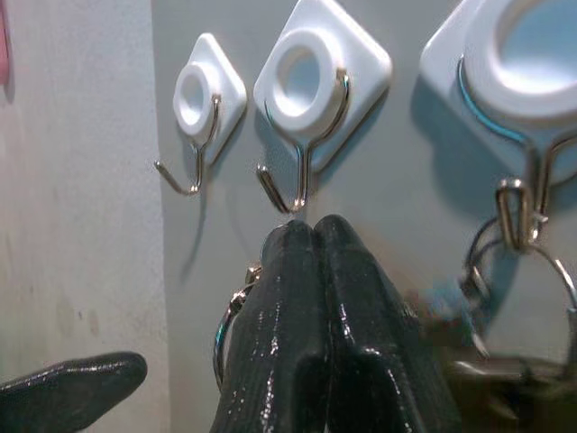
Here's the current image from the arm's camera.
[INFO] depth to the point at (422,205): 97 millimeters.
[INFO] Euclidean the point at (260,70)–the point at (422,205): 76 millimeters.
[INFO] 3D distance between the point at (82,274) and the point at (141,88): 229 millimeters.
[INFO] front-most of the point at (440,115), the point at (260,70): The point at (440,115).
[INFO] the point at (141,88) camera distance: 207 millimeters.
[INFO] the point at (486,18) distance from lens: 75 millimeters.
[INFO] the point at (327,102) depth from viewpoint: 105 millimeters.
